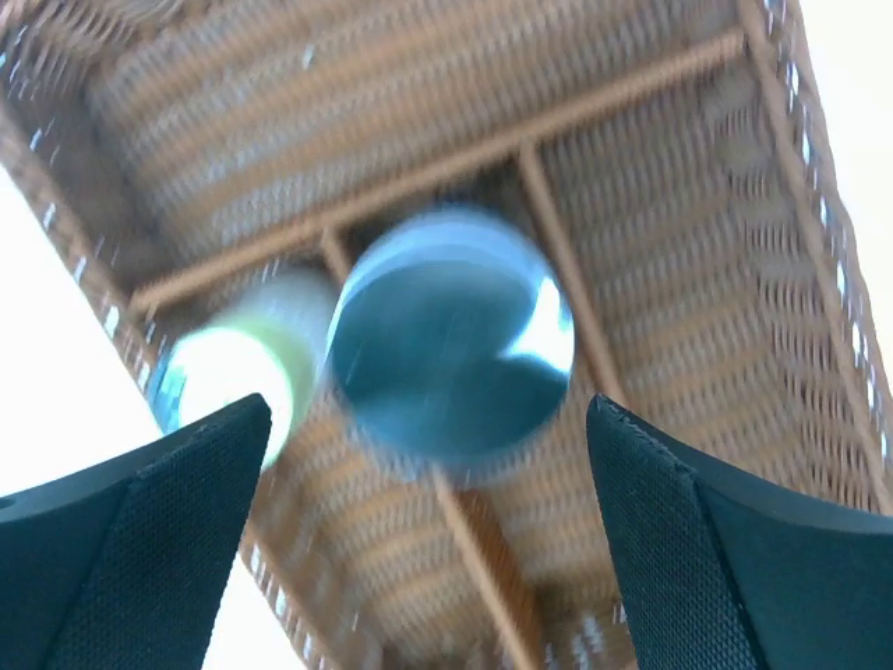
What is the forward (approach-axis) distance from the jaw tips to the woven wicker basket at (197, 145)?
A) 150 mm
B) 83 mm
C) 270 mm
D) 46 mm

A

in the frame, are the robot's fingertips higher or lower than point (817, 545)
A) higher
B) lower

A

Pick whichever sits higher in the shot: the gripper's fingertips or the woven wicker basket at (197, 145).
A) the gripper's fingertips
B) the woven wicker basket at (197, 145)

B

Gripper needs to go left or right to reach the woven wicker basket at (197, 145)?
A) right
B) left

B

